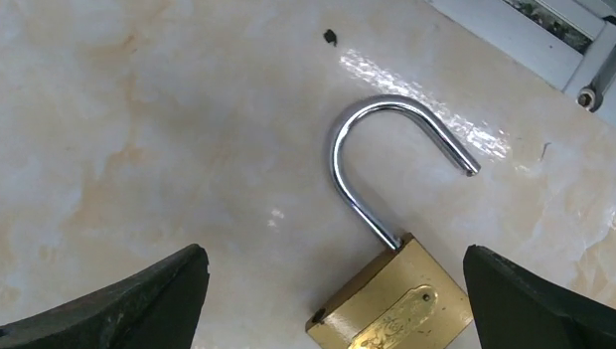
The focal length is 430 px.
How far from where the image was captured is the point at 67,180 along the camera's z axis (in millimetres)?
204

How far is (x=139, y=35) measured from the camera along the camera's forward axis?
192mm

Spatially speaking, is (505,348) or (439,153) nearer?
(505,348)

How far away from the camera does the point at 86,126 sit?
0.199 metres

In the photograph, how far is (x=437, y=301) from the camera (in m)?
0.189

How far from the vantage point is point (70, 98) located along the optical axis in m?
0.198

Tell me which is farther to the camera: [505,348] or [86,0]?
[86,0]

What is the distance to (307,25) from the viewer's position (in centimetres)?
18.7

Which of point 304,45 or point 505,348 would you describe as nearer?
point 505,348

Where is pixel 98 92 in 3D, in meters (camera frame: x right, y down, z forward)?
(-0.090, -0.035, 0.197)

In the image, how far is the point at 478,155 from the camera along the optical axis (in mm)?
192

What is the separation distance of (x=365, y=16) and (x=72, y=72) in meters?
0.128

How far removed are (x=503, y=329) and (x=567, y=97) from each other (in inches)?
5.01

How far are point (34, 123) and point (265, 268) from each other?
0.394 ft

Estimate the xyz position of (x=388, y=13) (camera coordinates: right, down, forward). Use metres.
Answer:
(0.035, -0.069, 0.185)

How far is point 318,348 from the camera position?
8.31 inches

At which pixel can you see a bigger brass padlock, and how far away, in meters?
(391, 315), 0.190 meters

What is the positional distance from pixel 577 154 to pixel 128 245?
0.214 m
